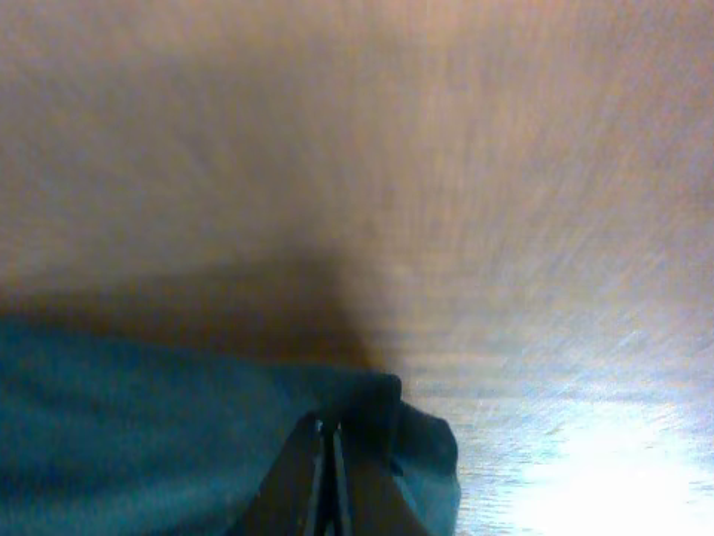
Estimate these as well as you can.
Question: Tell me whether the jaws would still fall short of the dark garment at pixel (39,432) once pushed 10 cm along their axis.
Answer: No

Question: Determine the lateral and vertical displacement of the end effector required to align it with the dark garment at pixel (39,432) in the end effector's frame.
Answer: Left by 9.6 cm, down by 4.6 cm

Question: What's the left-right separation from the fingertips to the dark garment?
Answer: Left by 9.6 cm

